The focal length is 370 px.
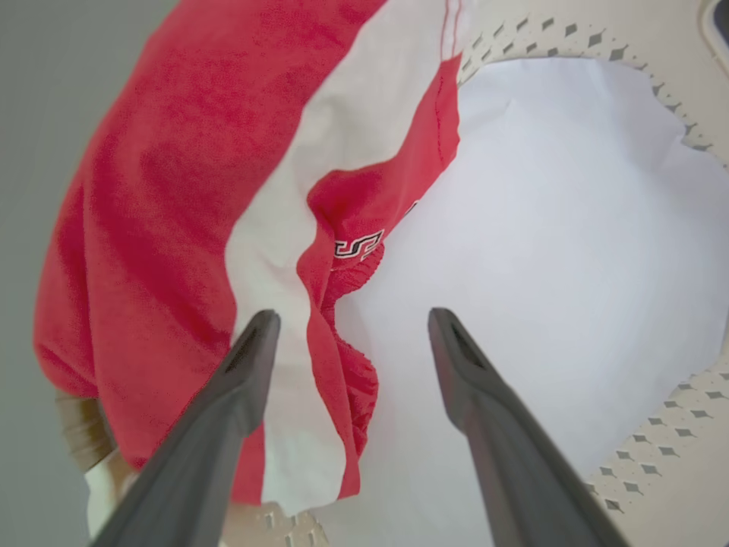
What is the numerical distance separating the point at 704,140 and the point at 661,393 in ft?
0.432

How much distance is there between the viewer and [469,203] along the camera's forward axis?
0.217 metres

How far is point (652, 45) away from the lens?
0.176 meters

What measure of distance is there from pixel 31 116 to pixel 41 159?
3.4 centimetres

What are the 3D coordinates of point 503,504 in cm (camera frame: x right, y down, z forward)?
(2.4, 4.0, 6.2)

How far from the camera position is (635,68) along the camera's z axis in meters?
0.190

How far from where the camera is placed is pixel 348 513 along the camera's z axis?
195 mm

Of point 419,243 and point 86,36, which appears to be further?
point 86,36

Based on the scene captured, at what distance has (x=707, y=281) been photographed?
0.194 meters

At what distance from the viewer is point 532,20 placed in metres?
0.189

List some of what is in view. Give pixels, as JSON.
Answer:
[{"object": "red garment", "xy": [164, 191]}]

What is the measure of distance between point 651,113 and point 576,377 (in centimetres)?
14.3

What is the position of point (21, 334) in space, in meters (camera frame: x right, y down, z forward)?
(-0.248, 0.044, 0.246)

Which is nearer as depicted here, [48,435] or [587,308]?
[587,308]

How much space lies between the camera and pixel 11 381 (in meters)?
0.243

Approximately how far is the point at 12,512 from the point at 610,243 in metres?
0.444

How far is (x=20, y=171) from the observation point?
25.3 centimetres

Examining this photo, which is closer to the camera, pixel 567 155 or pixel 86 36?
pixel 567 155
